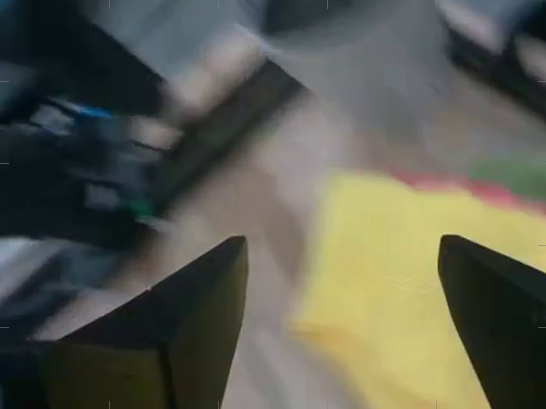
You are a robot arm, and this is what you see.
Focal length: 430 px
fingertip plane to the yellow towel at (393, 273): 6.5 cm
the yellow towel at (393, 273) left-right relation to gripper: right
